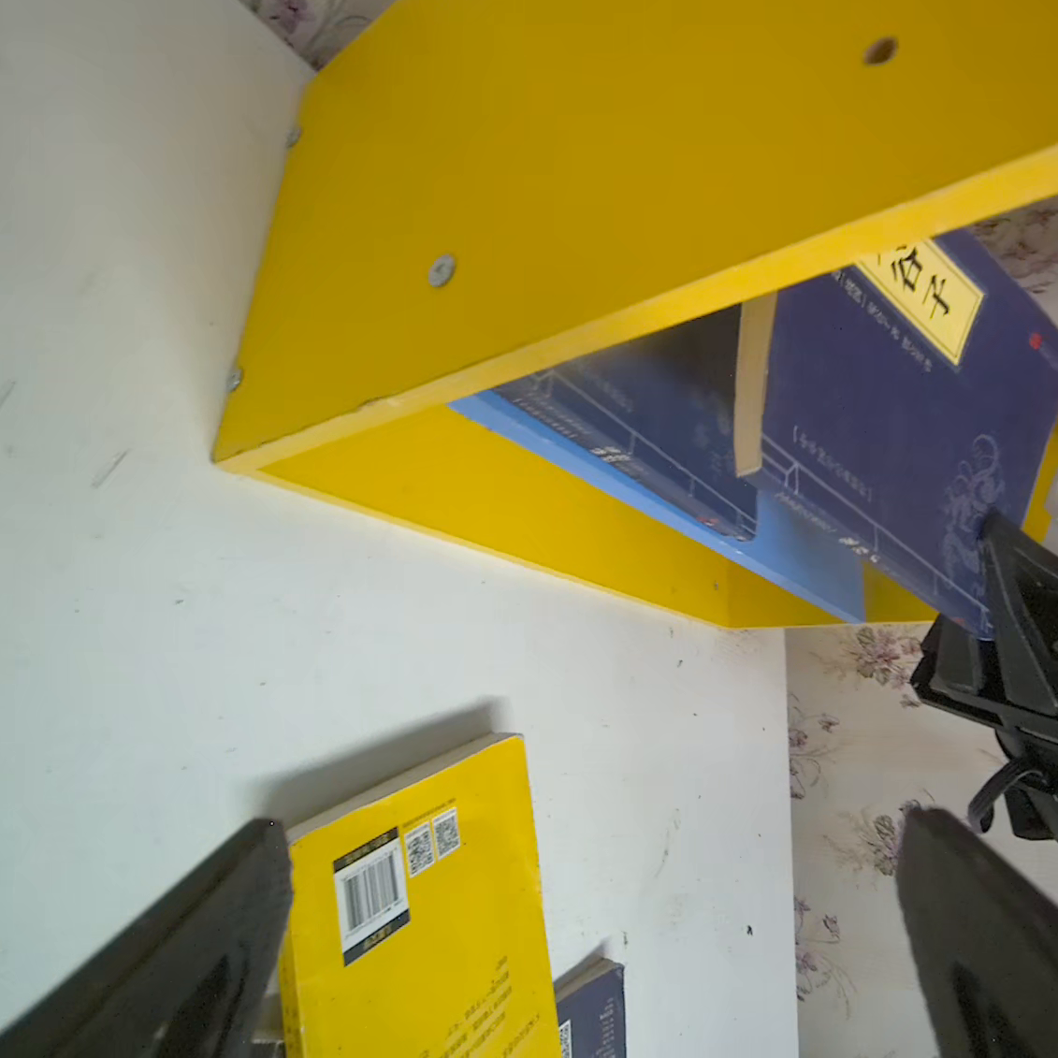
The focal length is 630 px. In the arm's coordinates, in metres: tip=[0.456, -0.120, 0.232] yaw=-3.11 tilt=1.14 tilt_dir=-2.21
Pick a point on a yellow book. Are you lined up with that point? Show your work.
Yellow book: at (417, 966)
Spot straight below the gripper: (78, 779)
Gap right in the image ≈ 0.138 m
Gap up in the image ≈ -0.082 m
Image right, in the arm's axes = (cos(yaw), sin(yaw)) = (cos(-3.11), sin(-3.11)) = (-1.000, -0.032)
Image up, in the arm's axes = (-sin(yaw), cos(yaw)) = (0.032, -1.000)
Move = gap right × image right + gap up × image up = 0.138 × (-1.000, -0.032) + (-0.082) × (0.032, -1.000) = (-0.141, 0.078) m
New position = tip + move = (0.456, -0.120) + (-0.141, 0.078) = (0.315, -0.042) m
Distance to move = √((-0.141)² + 0.078²) = 0.161 m
Lined up (within 0.02 m)? 0.161 ≥ 0.02, so no
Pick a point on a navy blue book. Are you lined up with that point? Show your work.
Navy blue book: at (904, 362)
Spot straight below the gripper: (78, 779)
Gap right in the image ≈ 0.140 m
Gap up in the image ≈ 0.129 m
Image right, in the arm's axes = (cos(yaw), sin(yaw)) = (cos(-3.11), sin(-3.11)) = (-1.000, -0.032)
Image up, in the arm's axes = (-sin(yaw), cos(yaw)) = (0.032, -1.000)
Move = gap right × image right + gap up × image up = 0.140 × (-1.000, -0.032) + 0.129 × (0.032, -1.000) = (-0.136, -0.133) m
New position = tip + move = (0.456, -0.120) + (-0.136, -0.133) = (0.320, -0.253) m
Distance to move = √((-0.136)² + (-0.133)²) = 0.190 m
Lined up (within 0.02 m)? 0.190 ≥ 0.02, so no
